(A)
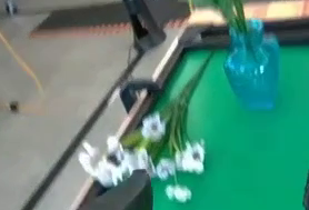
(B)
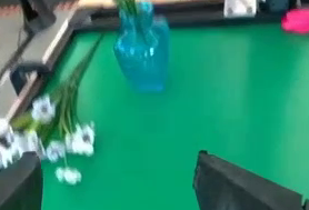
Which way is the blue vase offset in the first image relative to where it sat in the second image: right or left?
right
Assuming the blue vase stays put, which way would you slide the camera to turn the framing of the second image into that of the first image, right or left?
left
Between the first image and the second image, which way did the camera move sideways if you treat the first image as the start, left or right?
right
